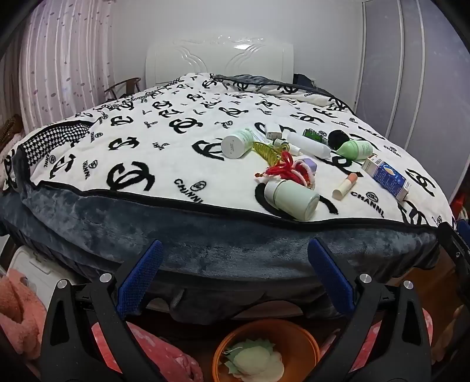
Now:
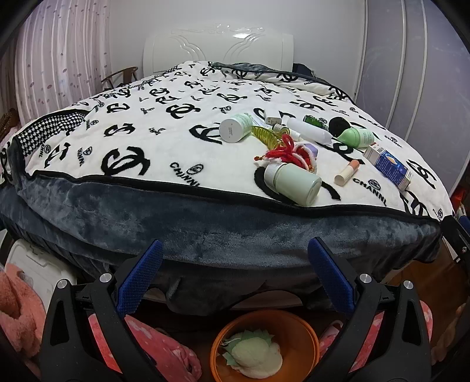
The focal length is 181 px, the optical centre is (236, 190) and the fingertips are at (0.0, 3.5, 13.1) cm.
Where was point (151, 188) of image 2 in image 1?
[156, 204]
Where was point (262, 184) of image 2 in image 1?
[262, 200]
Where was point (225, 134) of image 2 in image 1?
[227, 150]
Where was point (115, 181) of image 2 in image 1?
[121, 196]
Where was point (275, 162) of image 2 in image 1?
[275, 179]
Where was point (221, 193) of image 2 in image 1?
[223, 209]
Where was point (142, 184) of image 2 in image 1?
[147, 200]
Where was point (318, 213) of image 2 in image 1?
[316, 227]
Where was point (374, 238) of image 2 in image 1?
[371, 249]
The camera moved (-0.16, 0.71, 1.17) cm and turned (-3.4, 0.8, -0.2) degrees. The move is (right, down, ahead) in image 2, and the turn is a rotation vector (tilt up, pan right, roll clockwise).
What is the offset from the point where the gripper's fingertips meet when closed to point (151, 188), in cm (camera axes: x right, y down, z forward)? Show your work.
Same point in image 1: (156, 204)
Lens distortion: small
Corrected for the turn = (156, 204) rotated by (3.4, -0.8, 0.2) degrees = (153, 193)
Parallax in y = 193 - 188 = 5 px, too small to triangulate
Depth by eye ≈ 21.3 cm
Right of the camera ≈ -10.9 cm
Down from the camera ≈ -0.3 cm
Offset = (right, down, depth) - fingertips = (-10.9, -0.3, 21.3) - (0.0, 3.5, 13.1) = (-10.9, -3.8, 8.2) cm
Is that point where the fingertips would close? no
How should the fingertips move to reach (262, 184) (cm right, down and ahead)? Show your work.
Same point in image 1: (262, 200)
Lens distortion: small
Corrected for the turn = (262, 200) rotated by (3.4, -0.8, 0.2) degrees = (259, 189)
Parallax in y = 189 - 184 = 5 px, too small to triangulate
Depth by eye ≈ 23.5 cm
Right of the camera = (x - centre x) * depth / focal length = (262 - 236) * 23.5 / 181 = 3.4 cm
Down from the camera = (y - centre y) * depth / focal length = (184 - 190) * 23.5 / 181 = -0.8 cm
Offset = (right, down, depth) - fingertips = (3.4, -0.8, 23.5) - (0.0, 3.5, 13.1) = (3.4, -4.3, 10.4) cm
Is that point where the fingertips would close? no
